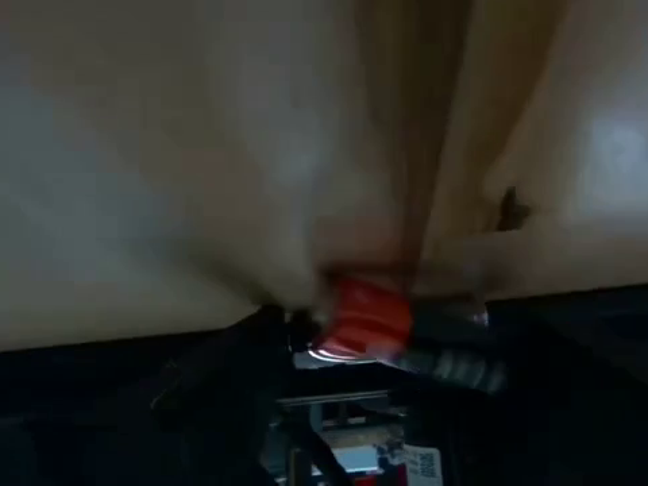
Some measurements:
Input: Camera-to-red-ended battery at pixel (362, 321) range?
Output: It's 8.7 centimeters away.
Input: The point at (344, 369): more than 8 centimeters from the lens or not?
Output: Yes
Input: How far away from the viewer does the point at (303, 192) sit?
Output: Roughly 6.7 centimeters.
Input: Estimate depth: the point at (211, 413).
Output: The camera is 6.9 centimeters from the point at (211, 413).
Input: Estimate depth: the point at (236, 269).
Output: It's about 9.0 centimeters away.
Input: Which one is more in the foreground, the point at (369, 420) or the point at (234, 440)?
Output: The point at (234, 440), it seems.
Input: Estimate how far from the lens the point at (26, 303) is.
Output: 9.9 centimeters.
